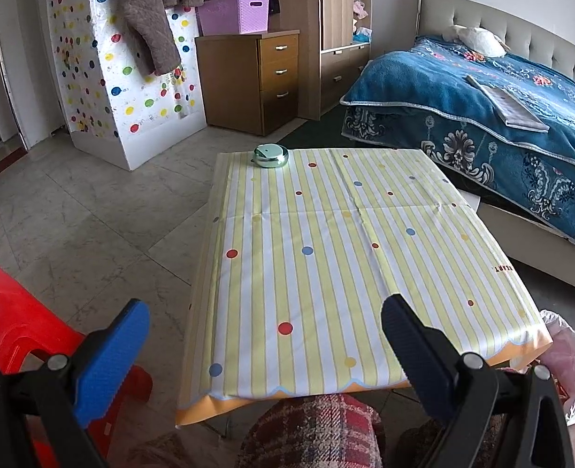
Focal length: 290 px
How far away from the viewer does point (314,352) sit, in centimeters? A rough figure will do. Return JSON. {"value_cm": 27}
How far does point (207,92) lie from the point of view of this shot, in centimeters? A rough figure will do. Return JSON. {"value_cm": 152}
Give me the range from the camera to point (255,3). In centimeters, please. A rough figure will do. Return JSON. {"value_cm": 114}
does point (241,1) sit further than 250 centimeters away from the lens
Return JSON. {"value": false}
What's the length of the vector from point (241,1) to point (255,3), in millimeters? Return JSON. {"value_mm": 103}
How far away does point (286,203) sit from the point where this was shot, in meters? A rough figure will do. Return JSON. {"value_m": 0.44}
